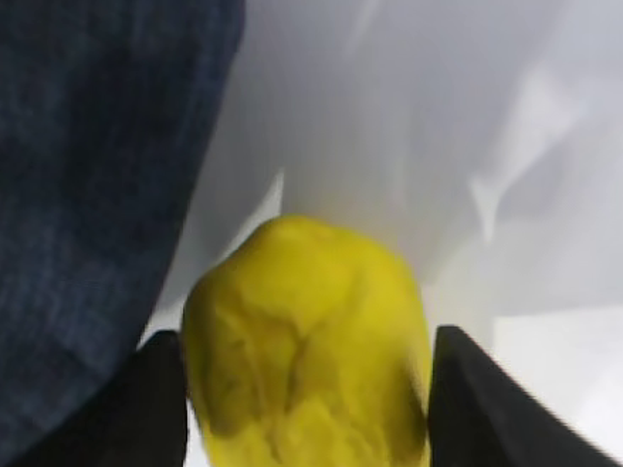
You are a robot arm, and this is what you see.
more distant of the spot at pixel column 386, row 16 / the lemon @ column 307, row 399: The spot at pixel column 386, row 16.
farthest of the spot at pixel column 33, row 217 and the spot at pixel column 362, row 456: The spot at pixel column 33, row 217.
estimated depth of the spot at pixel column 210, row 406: 12.1 cm.
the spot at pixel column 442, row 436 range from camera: 10.7 cm.
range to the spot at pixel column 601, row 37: 12.5 cm.
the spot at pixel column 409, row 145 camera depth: 14.4 cm.
